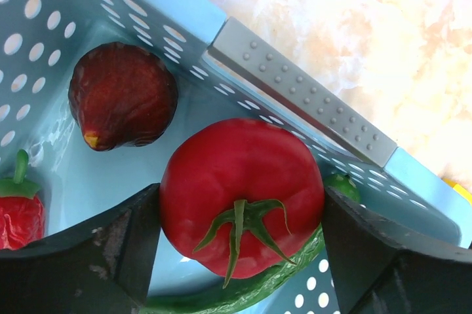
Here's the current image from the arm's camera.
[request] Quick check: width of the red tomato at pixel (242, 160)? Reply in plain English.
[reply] The true width of the red tomato at pixel (242, 160) is 2.9 in.
